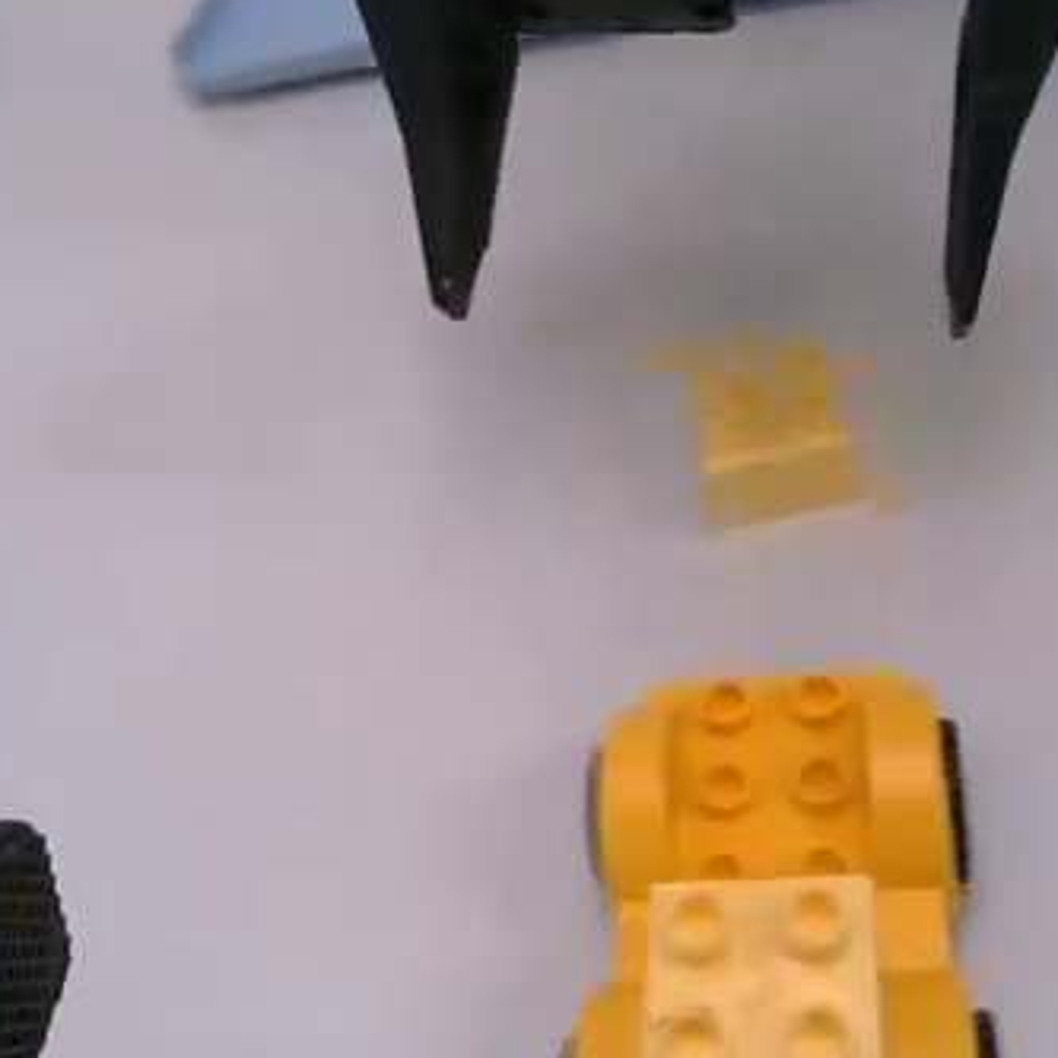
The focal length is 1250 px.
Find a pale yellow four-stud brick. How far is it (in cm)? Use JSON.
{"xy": [760, 1037], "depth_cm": 16.0}
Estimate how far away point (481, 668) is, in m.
0.26
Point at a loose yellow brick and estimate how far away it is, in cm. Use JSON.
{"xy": [776, 459], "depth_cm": 26.5}
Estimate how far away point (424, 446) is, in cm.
31.6
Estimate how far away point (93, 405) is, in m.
0.36
